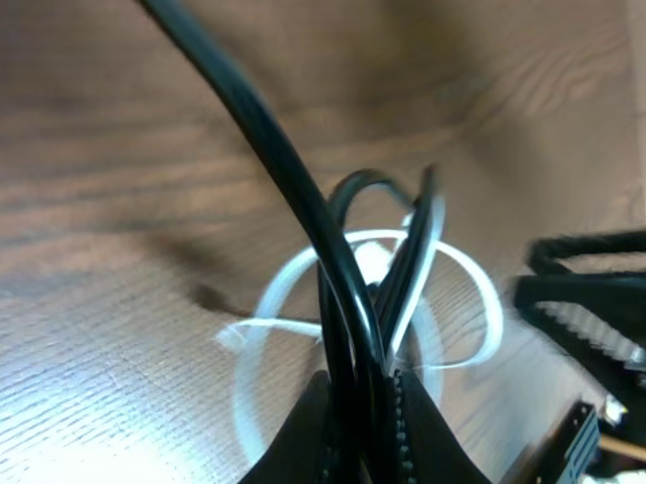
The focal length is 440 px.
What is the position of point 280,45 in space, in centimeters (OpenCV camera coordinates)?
(-2.4, -11.6, 26.0)

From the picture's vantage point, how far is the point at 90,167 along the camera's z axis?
0.203 metres

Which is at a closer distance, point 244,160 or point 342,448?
point 342,448

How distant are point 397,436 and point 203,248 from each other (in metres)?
0.184

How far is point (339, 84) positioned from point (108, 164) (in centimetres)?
15.1

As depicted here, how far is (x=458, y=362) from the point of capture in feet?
1.242

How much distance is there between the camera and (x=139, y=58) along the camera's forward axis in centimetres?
21.4

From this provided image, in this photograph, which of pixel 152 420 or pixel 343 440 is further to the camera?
pixel 152 420

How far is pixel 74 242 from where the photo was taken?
0.201 m

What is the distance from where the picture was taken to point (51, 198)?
0.640 feet

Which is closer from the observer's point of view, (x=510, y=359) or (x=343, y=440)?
(x=343, y=440)

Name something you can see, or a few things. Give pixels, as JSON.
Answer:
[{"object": "black cable", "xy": [245, 123]}]

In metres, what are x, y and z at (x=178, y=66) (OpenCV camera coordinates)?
(-0.071, -0.087, 0.225)

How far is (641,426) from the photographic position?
0.152m

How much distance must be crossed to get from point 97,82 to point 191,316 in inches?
4.63

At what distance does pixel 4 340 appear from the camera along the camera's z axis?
0.187 meters

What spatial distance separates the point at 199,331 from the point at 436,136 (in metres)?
0.236

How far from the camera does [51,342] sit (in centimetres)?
19.7
